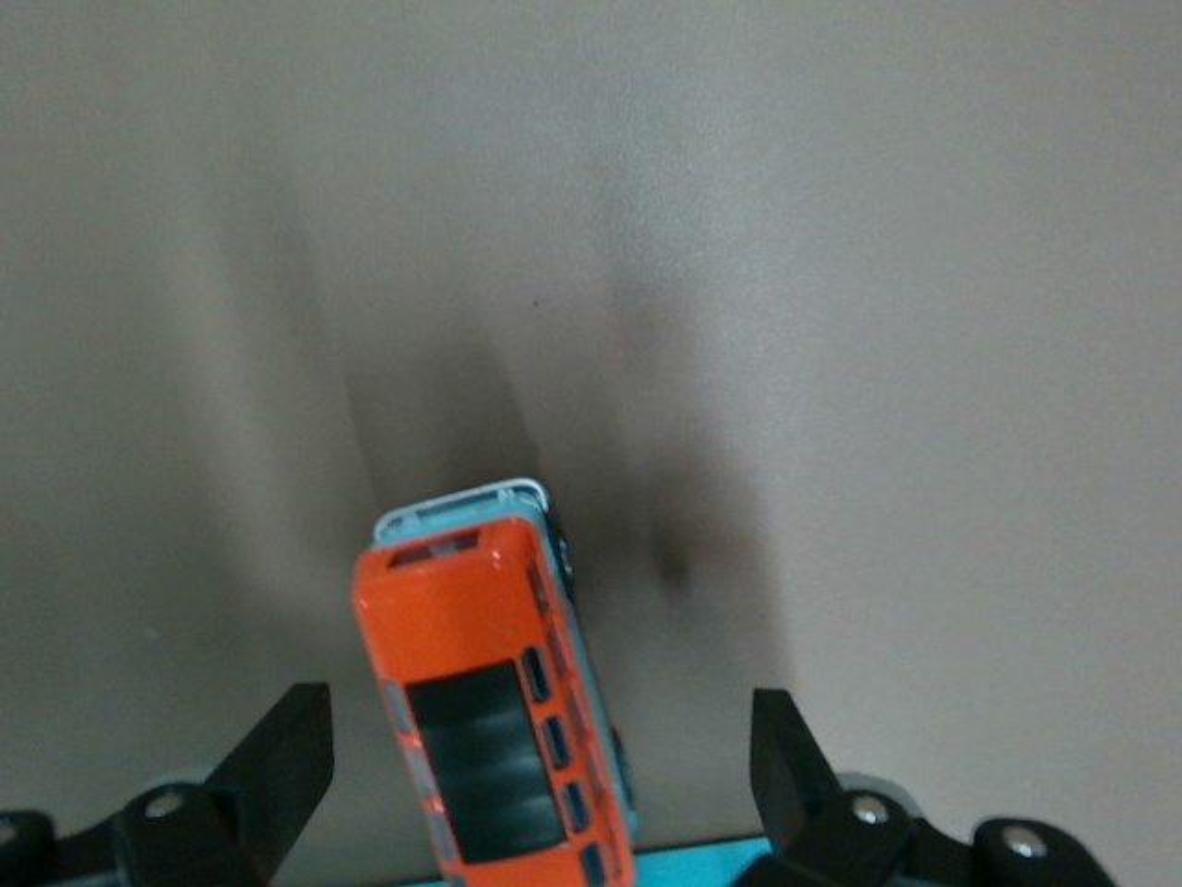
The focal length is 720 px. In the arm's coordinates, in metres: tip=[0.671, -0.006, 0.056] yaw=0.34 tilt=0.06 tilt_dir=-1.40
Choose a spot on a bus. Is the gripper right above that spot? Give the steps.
Bus: pixel (494, 712)
Where the gripper would land: (548, 706)
Offset right in the image ≈ -0.012 m
Offset up in the image ≈ 0.003 m
Image right, in the arm's axes = (cos(yaw), sin(yaw)) = (cos(0.34), sin(0.34)) = (0.943, 0.333)
Image up, in the arm's axes = (-sin(yaw), cos(yaw)) = (-0.333, 0.943)
Move = offset right × image right + offset up × image up = -0.012 × (0.943, 0.333) + 0.003 × (-0.333, 0.943) = (-0.012, -0.001) m
New position = tip + move = (0.671, -0.006) + (-0.012, -0.001) = (0.659, -0.007) m
Distance to move = √((-0.012)² + (-0.001)²) = 0.012 m
Lined up (within 0.02 m)? 0.012 < 0.02, so yes
